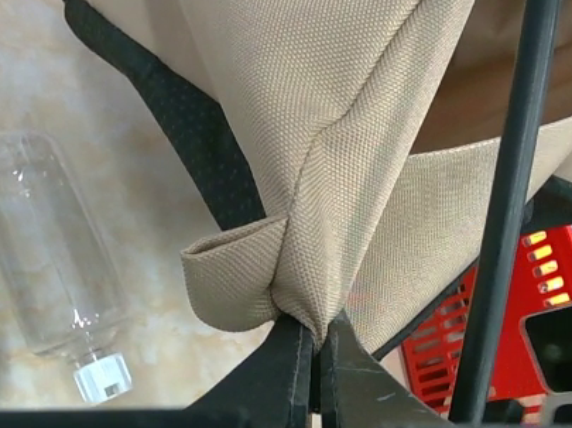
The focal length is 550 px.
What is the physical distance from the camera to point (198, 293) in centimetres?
12.6

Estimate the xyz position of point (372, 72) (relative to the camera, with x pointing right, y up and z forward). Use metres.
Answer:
(0.021, 0.034, 0.135)

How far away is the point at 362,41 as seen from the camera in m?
0.135

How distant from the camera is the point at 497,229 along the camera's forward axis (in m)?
0.119

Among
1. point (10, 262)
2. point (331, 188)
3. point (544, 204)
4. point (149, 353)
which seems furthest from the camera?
point (149, 353)

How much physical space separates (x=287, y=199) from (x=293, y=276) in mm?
17

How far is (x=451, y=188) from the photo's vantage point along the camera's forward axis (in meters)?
0.177

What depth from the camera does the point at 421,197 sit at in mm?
173

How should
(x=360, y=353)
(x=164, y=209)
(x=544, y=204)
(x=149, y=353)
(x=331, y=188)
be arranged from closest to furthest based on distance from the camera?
1. (x=360, y=353)
2. (x=331, y=188)
3. (x=544, y=204)
4. (x=149, y=353)
5. (x=164, y=209)

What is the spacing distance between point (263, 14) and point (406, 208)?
0.070 metres

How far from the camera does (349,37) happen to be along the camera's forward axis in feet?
0.444

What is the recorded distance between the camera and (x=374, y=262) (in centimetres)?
16.3

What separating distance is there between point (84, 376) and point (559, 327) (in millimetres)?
281

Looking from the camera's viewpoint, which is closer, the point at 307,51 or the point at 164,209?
the point at 307,51

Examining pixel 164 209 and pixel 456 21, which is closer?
pixel 456 21

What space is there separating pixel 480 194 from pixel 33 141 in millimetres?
320

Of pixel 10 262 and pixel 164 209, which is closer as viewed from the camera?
pixel 10 262

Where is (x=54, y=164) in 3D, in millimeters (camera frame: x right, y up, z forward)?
(-161, 34, 394)

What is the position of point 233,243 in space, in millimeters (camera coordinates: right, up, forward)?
(-11, -7, 120)

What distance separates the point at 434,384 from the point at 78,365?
1.234 ft

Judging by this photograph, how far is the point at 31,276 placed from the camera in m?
0.381

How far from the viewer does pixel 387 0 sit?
13.5 centimetres

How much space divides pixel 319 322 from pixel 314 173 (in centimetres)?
3.4
